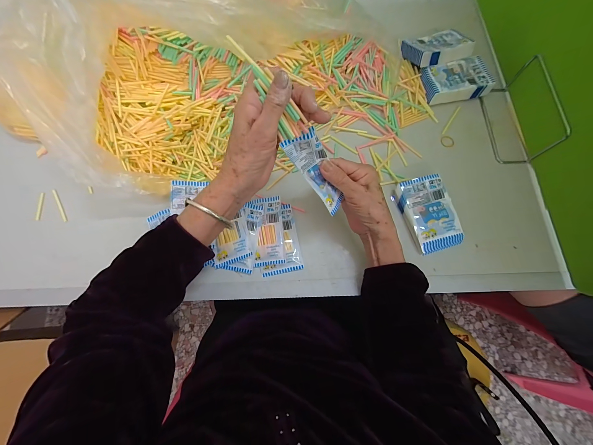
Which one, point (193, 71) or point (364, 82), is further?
point (364, 82)

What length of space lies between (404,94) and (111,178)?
0.492 m

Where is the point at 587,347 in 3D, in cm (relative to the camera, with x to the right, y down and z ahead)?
(52.6, 22.5, 45.1)

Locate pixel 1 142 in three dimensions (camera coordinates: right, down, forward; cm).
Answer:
(-51.7, -14.0, 43.8)

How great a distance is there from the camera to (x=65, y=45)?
284 mm

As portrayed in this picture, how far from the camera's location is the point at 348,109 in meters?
0.445

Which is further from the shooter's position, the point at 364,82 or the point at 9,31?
the point at 364,82

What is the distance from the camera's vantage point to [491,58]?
0.473 m

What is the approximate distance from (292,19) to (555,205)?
19.78 inches

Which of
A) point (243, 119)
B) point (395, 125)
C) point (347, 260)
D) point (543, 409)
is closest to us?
point (243, 119)

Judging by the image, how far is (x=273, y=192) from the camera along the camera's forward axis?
415 mm

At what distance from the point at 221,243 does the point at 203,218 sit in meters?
0.127

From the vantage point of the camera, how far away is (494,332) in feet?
2.650

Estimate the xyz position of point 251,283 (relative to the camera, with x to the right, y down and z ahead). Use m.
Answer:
(-0.068, 0.093, 0.377)

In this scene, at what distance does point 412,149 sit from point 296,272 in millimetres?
282

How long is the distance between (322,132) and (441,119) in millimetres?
207

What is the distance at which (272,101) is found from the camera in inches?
9.35

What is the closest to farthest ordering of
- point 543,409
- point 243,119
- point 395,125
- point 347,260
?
point 243,119 → point 347,260 → point 395,125 → point 543,409

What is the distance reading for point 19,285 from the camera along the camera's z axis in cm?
38.0

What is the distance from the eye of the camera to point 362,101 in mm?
446

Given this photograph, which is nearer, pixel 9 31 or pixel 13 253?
pixel 9 31

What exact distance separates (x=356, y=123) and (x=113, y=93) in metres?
0.401

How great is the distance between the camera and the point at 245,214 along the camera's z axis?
38.5cm
